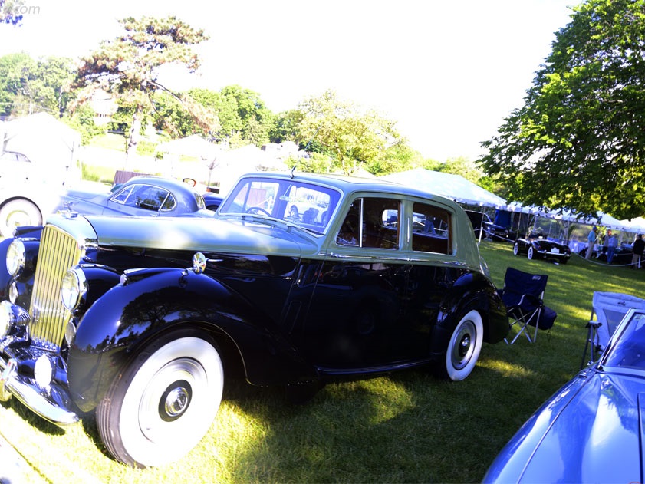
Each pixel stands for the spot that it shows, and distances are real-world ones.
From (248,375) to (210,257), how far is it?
0.81 m

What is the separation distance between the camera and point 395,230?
4305 mm

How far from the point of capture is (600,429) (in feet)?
8.57

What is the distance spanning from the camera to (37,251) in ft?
12.1

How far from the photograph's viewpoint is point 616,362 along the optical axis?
357 centimetres

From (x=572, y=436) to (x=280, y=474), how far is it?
163cm

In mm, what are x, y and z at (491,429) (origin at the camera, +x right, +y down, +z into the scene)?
(1371, 1524, 4107)

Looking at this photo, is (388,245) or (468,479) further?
(388,245)

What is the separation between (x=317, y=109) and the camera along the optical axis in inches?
1259

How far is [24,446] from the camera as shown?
2.58 metres

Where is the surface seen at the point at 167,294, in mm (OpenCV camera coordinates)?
(-877, 299, 2789)

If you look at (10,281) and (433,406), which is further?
(433,406)

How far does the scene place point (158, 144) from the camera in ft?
159

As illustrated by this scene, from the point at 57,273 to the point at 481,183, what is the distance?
66.3 meters

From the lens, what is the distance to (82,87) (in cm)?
3199

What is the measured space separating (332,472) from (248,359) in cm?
87

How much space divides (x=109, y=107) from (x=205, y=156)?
14761 mm

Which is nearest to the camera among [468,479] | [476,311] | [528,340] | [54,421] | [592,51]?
[54,421]

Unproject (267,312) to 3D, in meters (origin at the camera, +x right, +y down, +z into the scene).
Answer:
(-0.39, 0.49, 3.47)

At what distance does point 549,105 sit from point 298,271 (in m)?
17.8

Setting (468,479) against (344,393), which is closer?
(468,479)

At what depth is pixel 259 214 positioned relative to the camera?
4.21 metres

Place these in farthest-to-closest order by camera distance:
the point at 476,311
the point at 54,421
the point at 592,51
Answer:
the point at 592,51
the point at 476,311
the point at 54,421
